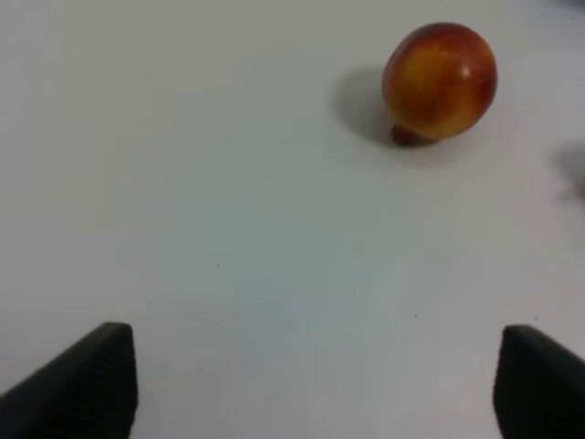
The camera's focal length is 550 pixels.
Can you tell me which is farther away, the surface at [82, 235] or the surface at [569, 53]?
The surface at [569, 53].
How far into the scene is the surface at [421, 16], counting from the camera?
19.2 inches.
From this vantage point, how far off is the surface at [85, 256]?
14.4 inches.
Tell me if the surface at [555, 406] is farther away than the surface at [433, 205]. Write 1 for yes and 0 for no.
0
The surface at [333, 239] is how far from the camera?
14.9 inches.
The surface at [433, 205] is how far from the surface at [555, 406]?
11.7 inches.
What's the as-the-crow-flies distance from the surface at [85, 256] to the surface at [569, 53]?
16.3 inches.
